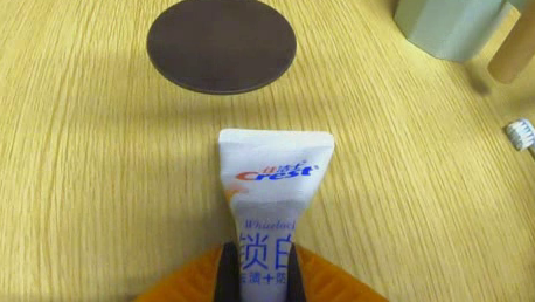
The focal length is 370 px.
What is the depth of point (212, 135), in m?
0.185
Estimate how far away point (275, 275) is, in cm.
11.4
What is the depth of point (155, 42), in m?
0.220
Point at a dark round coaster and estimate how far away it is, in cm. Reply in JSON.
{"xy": [219, 35], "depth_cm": 22.8}
